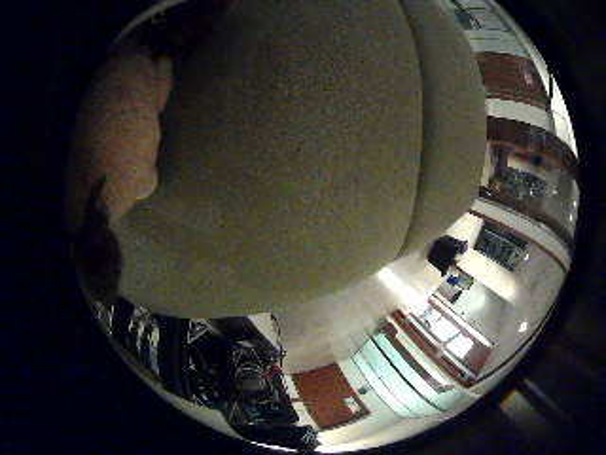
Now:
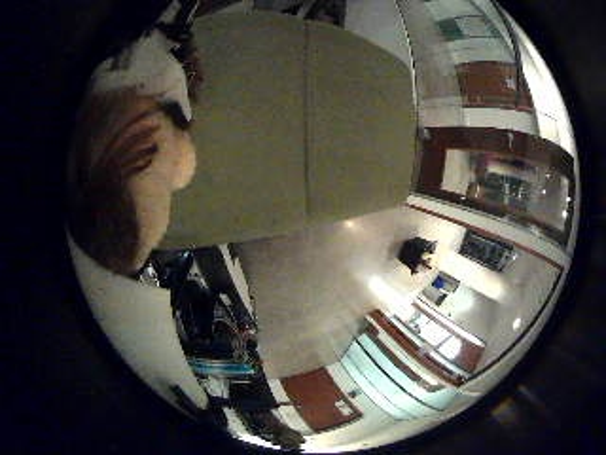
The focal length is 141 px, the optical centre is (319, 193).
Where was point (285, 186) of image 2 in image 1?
[388, 202]
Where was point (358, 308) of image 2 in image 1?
[379, 307]
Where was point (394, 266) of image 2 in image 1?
[423, 266]
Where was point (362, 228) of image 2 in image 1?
hidden
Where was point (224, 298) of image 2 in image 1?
[244, 343]
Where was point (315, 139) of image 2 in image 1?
[435, 98]
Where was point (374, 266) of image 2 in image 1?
[401, 266]
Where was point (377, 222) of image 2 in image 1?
hidden
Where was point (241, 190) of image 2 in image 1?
[271, 226]
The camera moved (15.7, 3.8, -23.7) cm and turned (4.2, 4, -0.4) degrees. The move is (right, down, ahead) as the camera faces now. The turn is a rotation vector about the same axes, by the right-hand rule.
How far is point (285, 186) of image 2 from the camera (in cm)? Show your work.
Match in image 1: (388, 202)
Lens distortion: small
Corrected for the turn = (388, 202) rotated by (-4.2, -4, 0.4) degrees = (377, 212)
Shift in x = 377 − 285 = 92 px
Pixels from centre = 377 − 319 = 58 px
Depth = (focal length × move right − pixels from centre × move ahead) ÷ shift = (141 × 15.7 − 58 × (-23.7)) ÷ 92 = (2213.7 − (-1374.6)) ÷ 92 = 3588.3 ÷ 92 = 39.0 cm
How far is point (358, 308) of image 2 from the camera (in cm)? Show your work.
Match in image 1: (379, 307)
Lens distortion: too large to triangulate
Depth ≈ 155.7 cm
